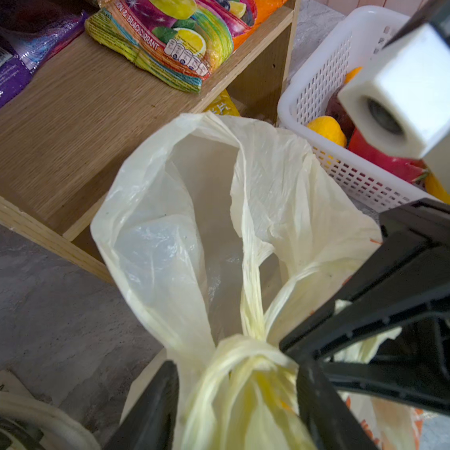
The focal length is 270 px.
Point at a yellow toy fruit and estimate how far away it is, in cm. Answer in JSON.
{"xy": [324, 125], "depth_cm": 35.6}
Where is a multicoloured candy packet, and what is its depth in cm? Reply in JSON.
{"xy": [177, 21], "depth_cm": 22.6}
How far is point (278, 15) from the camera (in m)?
0.278
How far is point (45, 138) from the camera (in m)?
0.216
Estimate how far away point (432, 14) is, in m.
0.073
